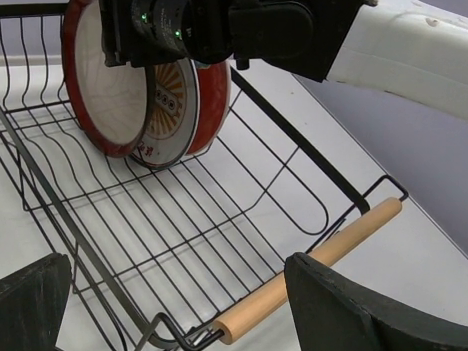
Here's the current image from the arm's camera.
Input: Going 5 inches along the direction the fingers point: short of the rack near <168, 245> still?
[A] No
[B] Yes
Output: [B] Yes
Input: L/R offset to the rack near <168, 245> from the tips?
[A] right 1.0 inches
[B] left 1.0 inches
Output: [B] left 1.0 inches
